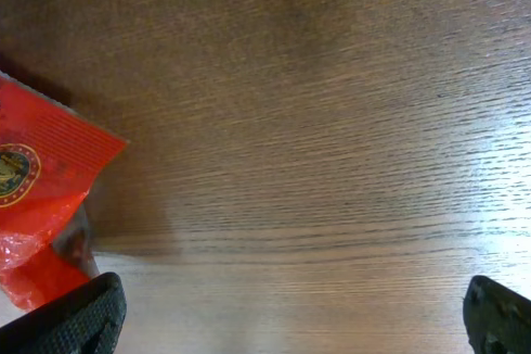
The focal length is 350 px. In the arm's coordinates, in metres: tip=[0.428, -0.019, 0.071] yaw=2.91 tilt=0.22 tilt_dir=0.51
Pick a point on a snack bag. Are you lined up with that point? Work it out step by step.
Snack bag: pixel (29, 154)
Going straight down, the gripper lands at: (321, 147)
Gap right in the image ≈ -0.125 m
Gap up in the image ≈ 0.001 m
Image right, in the arm's axes = (cos(yaw), sin(yaw)) = (cos(2.91), sin(2.91)) = (-0.973, 0.230)
Image up, in the arm's axes = (-sin(yaw), cos(yaw)) = (-0.230, -0.973)
Move = gap right × image right + gap up × image up = -0.125 × (-0.973, 0.230) + 0.001 × (-0.230, -0.973) = (0.121, -0.030) m
Target = tip + move = (0.428, -0.019) + (0.121, -0.030) = (0.549, -0.049) m
Length of the move = √(0.121² + (-0.030)²) = 0.125 m
Lined up (within 0.02 m)? 0.125 ≥ 0.02, so no
